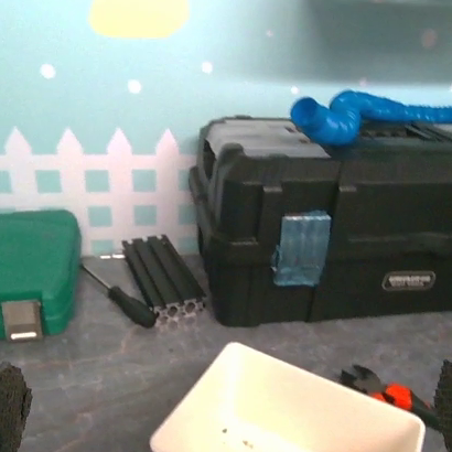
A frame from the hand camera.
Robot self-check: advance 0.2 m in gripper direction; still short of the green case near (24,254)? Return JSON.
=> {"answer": true}
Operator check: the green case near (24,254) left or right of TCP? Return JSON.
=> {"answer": "left"}
